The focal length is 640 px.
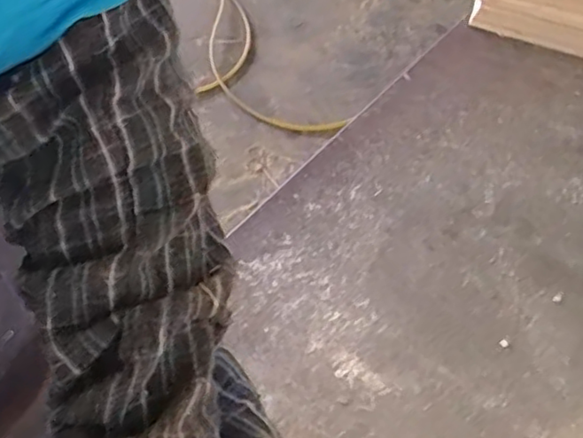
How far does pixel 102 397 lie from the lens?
0.26m

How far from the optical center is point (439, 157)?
24.08 inches

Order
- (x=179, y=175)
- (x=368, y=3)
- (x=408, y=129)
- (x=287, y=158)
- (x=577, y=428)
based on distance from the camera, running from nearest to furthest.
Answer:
(x=179, y=175) → (x=577, y=428) → (x=408, y=129) → (x=287, y=158) → (x=368, y=3)

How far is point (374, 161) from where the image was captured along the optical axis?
630mm

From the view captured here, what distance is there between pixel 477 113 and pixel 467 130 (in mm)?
76

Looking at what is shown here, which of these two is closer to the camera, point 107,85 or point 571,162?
point 107,85

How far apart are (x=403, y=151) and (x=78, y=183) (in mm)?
424

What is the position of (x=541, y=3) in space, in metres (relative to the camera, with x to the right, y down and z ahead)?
(0.272, -0.236, 0.704)

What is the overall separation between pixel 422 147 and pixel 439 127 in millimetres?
30

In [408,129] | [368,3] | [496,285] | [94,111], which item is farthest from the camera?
[368,3]

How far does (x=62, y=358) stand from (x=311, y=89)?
1.57m

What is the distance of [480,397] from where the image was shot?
1.671 ft

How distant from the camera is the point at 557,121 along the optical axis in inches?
26.82

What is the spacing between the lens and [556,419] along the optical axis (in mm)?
513

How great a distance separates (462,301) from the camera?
0.56m

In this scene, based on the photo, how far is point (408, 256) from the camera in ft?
1.90

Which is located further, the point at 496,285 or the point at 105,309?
the point at 496,285

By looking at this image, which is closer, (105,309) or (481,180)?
(105,309)

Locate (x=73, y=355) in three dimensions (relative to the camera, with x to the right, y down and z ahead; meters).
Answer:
(-0.091, 0.056, 0.265)

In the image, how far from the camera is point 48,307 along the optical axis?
10.50 inches

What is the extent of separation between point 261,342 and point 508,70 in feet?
1.41

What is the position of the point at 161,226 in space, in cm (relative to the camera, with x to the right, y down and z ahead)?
(-5.6, 0.3, 27.3)

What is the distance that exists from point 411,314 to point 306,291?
88 mm
